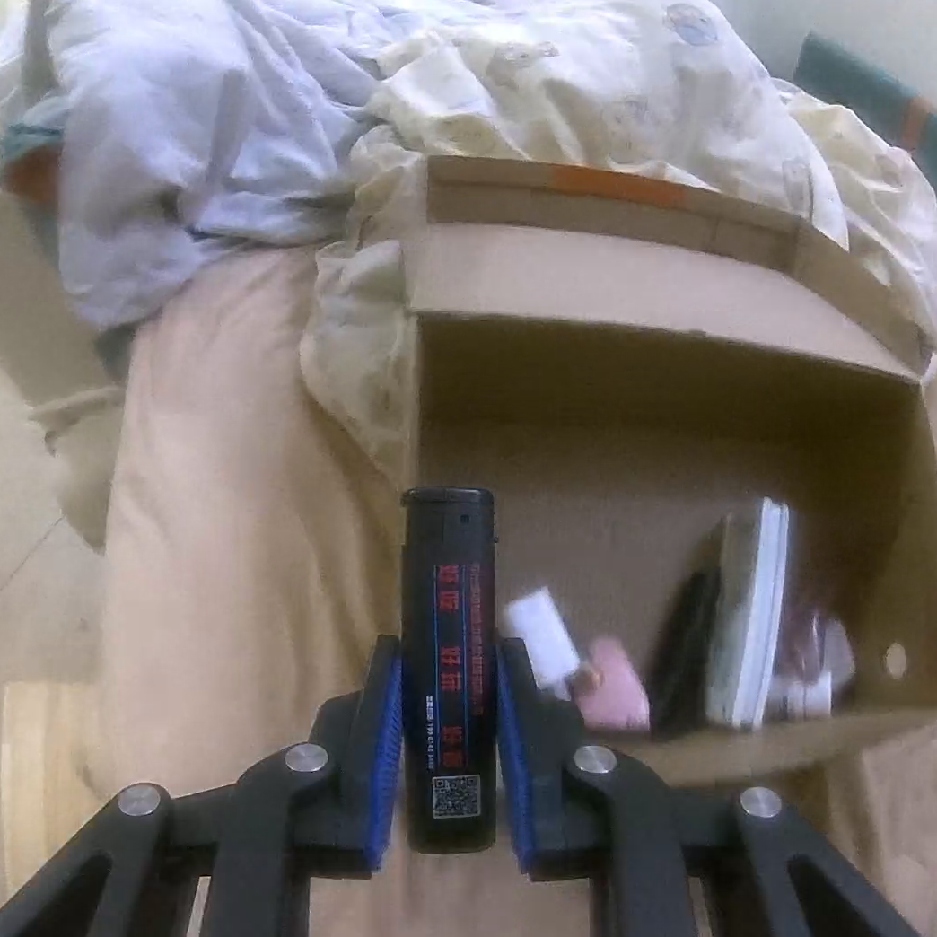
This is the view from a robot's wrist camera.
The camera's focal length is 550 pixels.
**In terms of distance to the camera, which is greater: the cardboard box or the tan sheet at (253, 530)? Tell me briefly.**
I'd go with the tan sheet.

**Can you estimate how wide the black lighter actually is? Tell me briefly.**
Around 18 mm across.

